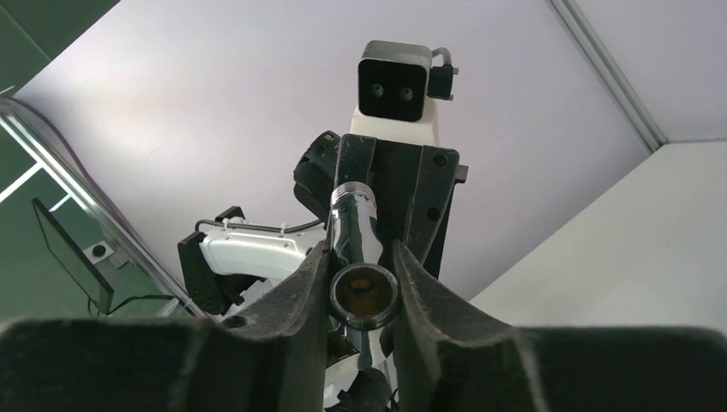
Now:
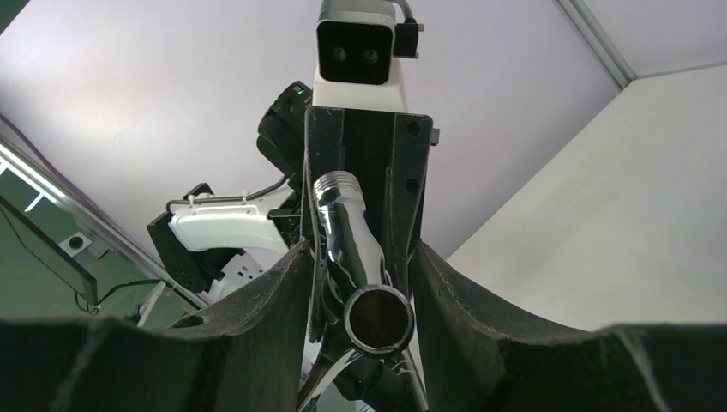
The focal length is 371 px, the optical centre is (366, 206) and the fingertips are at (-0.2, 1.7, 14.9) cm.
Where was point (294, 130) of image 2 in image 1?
[326, 174]
